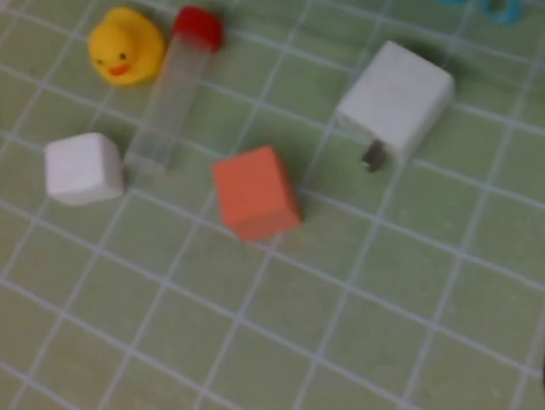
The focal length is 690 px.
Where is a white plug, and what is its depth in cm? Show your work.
Location: (401, 93)
Endpoints: (356, 82), (425, 134)
Size in the image = sqrt((425 - 356)**2 + (134 - 82)**2) = 86 px
Physical size ~ 5.0 cm
Distance from the camera = focal length * physical size / size in the image = 690 * 5.0 / 86 = 40.1 cm
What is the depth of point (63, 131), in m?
0.462
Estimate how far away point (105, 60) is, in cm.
43.6
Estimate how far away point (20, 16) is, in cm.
50.7
